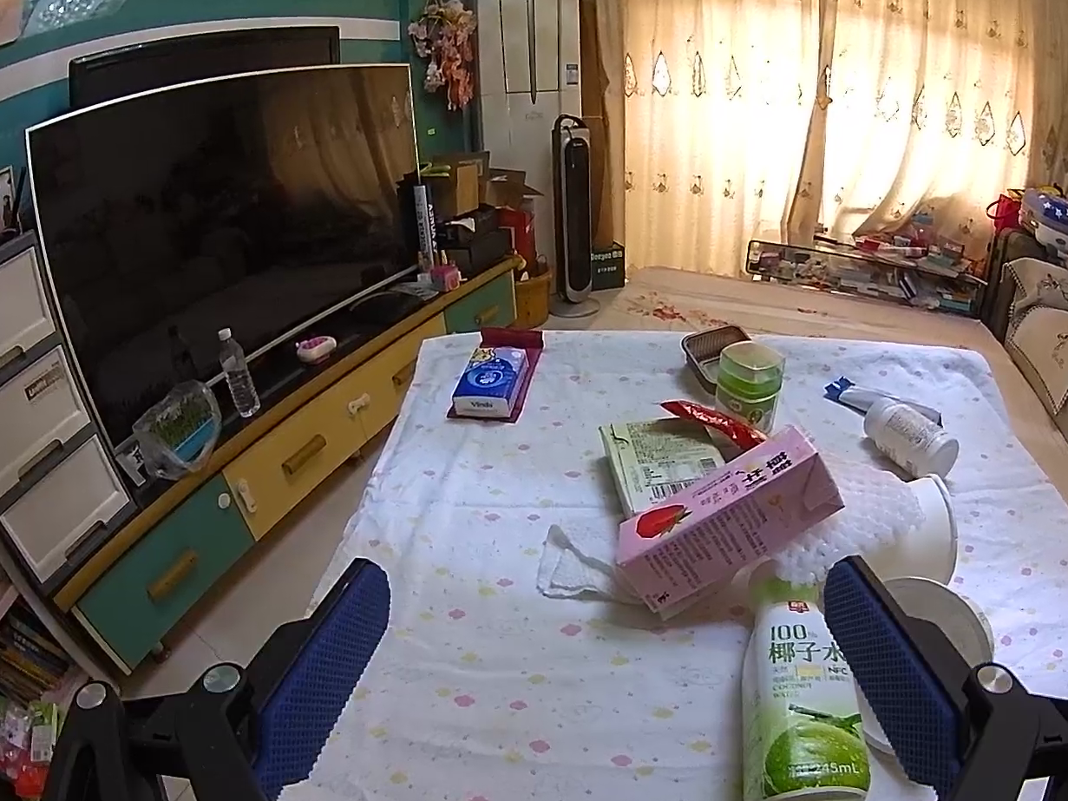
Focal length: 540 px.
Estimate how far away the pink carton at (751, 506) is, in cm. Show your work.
Physical size ≈ 12.2 cm
Endpoints: (625, 581), (824, 464)
Size in the image = √((824 − 625)² + (581 − 464)²) = 231 px
Distance = focal length × physical size / size in the image = 540 × 12.2 / 231 = 28.5 cm
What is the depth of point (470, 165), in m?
1.922
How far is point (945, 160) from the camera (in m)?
2.138
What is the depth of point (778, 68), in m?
2.220
